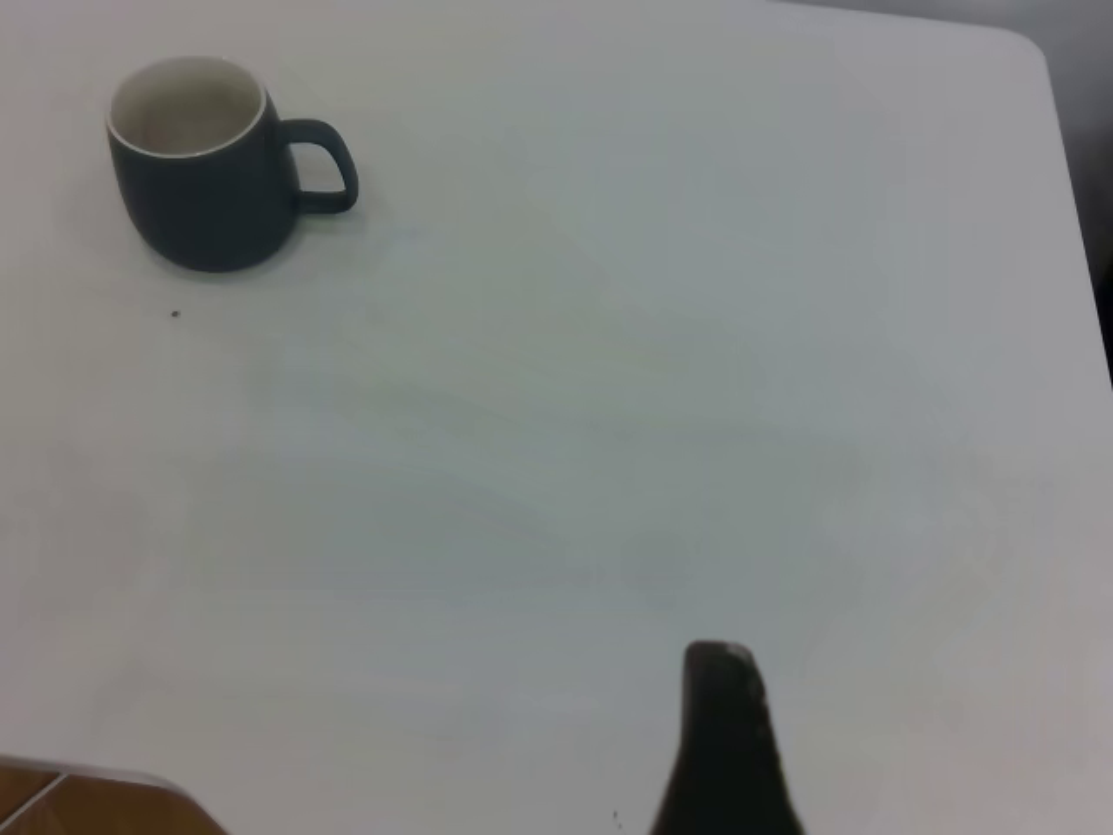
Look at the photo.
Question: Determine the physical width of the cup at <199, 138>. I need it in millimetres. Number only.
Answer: 98

